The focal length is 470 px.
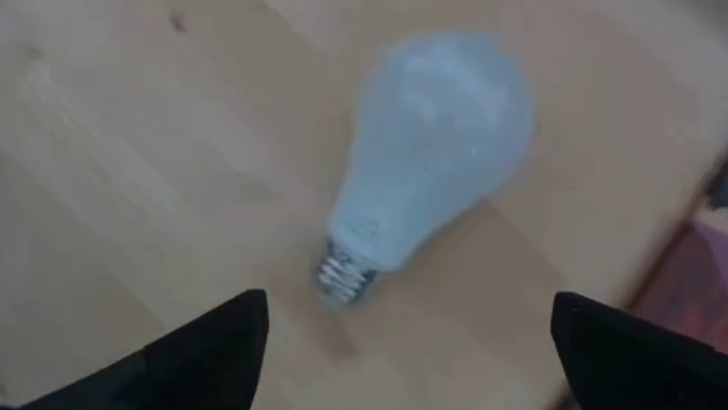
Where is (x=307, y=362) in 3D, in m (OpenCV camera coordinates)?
(-0.023, 0.063, 0.187)

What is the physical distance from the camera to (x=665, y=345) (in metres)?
0.07

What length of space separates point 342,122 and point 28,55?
153mm

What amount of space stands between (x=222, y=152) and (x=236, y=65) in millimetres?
39

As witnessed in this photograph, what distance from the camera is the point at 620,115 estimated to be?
0.19 meters

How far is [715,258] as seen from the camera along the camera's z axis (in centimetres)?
16.8

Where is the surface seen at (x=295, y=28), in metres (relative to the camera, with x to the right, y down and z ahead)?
(-0.030, -0.076, 0.207)

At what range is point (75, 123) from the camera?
0.701ft

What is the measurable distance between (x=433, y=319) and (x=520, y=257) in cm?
4.2

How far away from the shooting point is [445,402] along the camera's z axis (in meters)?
0.18

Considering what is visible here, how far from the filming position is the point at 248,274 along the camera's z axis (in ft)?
0.64

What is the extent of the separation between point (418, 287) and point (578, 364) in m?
0.09

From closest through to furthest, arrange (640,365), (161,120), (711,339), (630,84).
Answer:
(640,365) < (711,339) < (630,84) < (161,120)

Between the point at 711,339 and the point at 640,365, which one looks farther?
the point at 711,339

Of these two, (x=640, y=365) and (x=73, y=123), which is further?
(x=73, y=123)

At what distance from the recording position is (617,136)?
185 mm

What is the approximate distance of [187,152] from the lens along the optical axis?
205mm

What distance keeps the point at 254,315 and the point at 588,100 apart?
6.26 inches

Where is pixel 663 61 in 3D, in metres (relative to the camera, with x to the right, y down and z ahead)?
(0.118, -0.057, 0.187)

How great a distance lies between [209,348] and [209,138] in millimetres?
146

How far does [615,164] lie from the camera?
183 millimetres

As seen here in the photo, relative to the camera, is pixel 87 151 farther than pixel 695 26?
Yes

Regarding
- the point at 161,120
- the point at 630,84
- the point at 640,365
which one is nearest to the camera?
the point at 640,365
